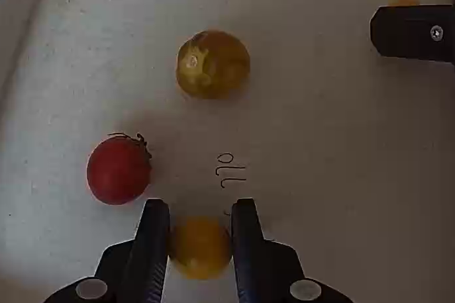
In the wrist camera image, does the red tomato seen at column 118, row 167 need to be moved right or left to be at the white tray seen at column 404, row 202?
right
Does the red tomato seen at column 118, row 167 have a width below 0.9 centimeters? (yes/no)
no
